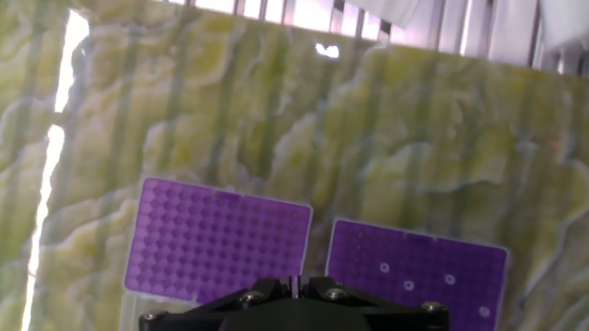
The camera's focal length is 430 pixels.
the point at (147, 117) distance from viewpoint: 35 centimetres
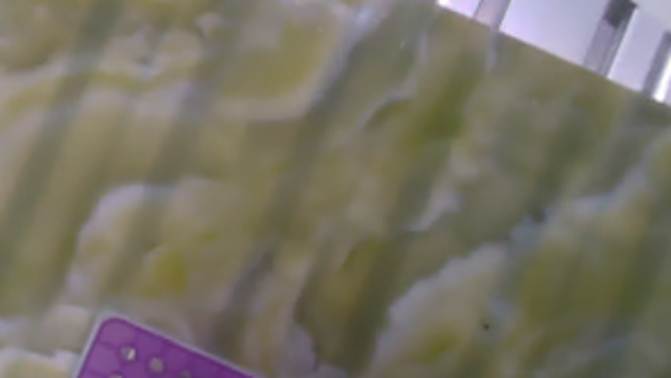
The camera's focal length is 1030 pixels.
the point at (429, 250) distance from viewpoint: 35 centimetres
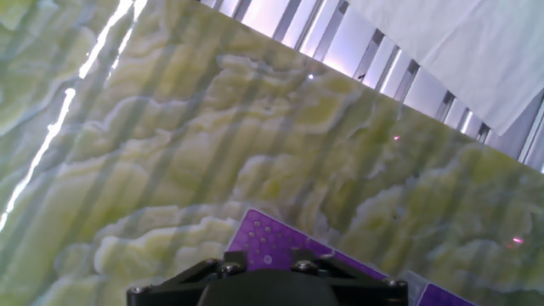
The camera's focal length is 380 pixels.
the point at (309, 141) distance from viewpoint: 33 centimetres
